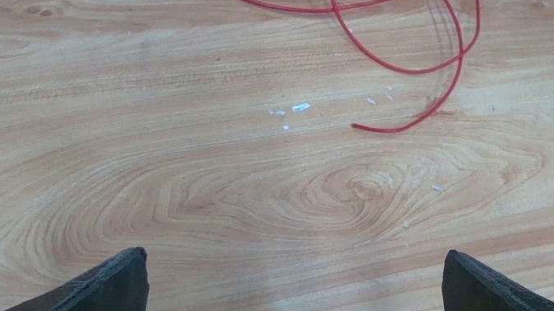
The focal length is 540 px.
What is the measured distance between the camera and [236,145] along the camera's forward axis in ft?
0.81

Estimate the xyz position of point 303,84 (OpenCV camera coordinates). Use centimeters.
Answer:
(1.3, -3.4, 26.6)

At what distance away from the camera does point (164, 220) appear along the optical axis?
0.23m

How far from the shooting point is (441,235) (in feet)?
0.85

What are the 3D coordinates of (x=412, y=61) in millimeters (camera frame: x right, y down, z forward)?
(72, -50, 289)

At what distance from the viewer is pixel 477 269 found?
12.2 cm

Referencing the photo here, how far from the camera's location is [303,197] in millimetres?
246

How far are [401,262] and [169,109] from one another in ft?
0.42

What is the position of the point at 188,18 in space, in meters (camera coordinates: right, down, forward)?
(-0.042, -0.064, 0.261)

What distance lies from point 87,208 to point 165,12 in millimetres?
100

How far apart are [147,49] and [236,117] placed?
5.0 cm

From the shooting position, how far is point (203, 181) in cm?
23.6

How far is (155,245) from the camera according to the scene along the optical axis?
22.2 cm

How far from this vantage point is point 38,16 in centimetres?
24.1

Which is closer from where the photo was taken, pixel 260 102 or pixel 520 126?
pixel 260 102

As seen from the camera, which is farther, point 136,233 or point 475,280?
point 136,233

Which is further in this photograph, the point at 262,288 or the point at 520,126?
the point at 520,126

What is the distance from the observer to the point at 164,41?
254 millimetres

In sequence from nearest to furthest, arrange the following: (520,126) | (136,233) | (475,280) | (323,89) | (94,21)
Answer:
1. (475,280)
2. (136,233)
3. (94,21)
4. (323,89)
5. (520,126)

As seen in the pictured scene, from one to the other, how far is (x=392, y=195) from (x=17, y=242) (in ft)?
0.54

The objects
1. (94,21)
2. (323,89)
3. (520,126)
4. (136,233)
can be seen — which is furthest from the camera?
(520,126)

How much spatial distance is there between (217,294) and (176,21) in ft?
0.42
